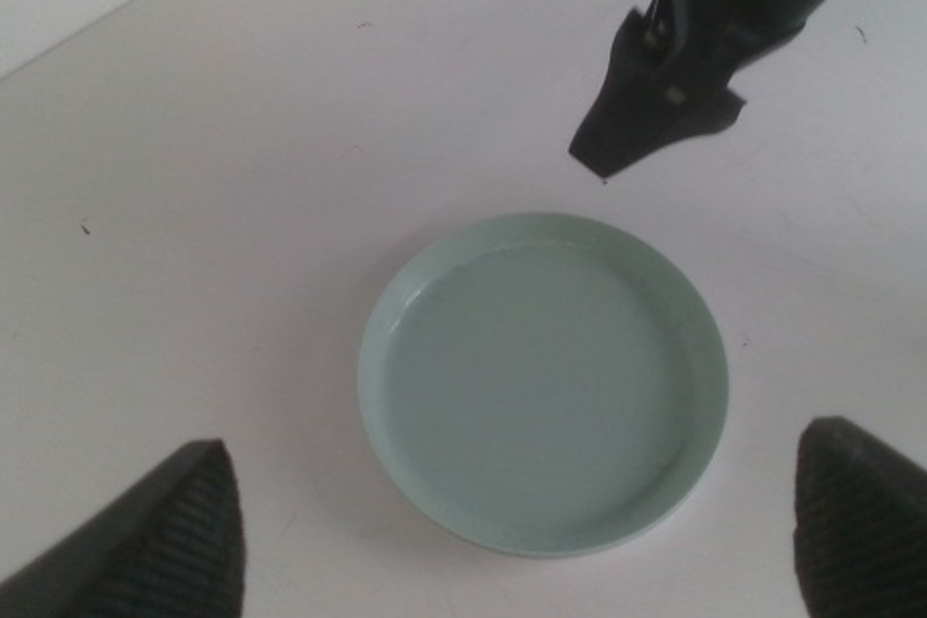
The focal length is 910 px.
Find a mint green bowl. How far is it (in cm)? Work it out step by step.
Pixel: (546, 370)
Opposite edges: (360, 385), (726, 385)
Span in the image = 726 - 360 = 366 px
Real span ≈ 18.6 cm
Distance = focal length × real span / span in the image = 910 × 18.6 / 366 = 46.2 cm
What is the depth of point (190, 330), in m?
0.515
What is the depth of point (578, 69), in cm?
64.3
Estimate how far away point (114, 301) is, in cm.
52.5
